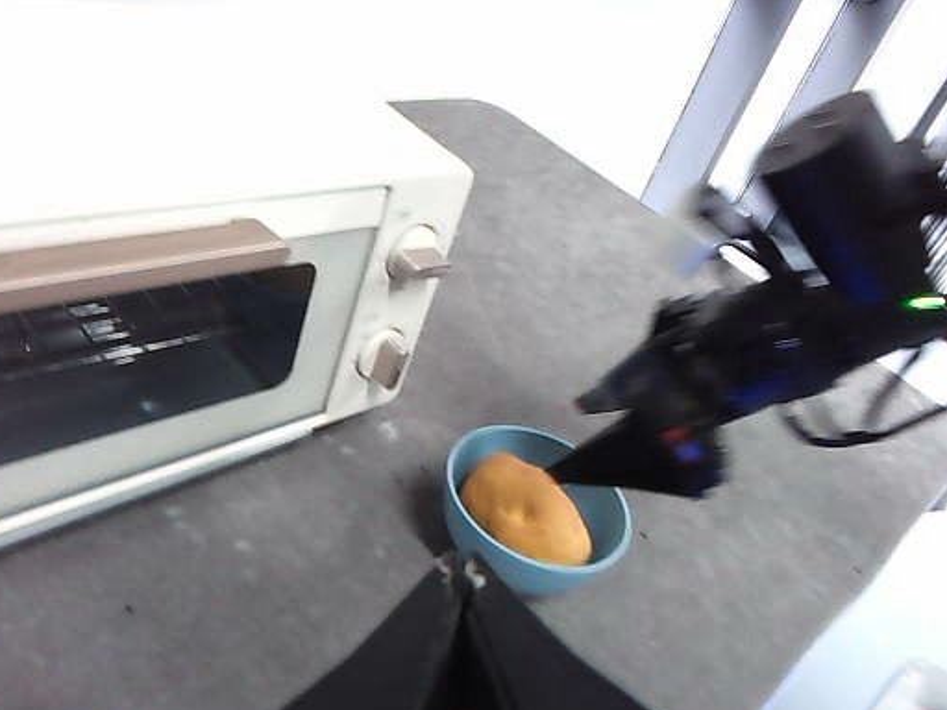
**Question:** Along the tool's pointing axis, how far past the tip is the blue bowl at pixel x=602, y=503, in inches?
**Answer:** 15.0 inches along the approach axis.

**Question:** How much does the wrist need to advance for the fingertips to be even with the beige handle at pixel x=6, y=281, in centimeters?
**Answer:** Around 18.9 centimeters to go.

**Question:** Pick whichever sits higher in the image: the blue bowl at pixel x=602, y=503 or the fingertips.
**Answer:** In the image, the blue bowl at pixel x=602, y=503 appears higher than the fingertips.

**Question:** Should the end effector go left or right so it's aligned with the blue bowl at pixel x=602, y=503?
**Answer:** Right, I think.

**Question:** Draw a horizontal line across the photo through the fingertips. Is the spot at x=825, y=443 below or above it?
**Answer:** In the photo, the spot at x=825, y=443 is above the fingertips.

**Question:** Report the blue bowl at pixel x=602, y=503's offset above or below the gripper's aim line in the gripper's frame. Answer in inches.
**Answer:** Go 6.9 inches down.

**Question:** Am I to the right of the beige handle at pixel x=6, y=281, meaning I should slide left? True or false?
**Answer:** true

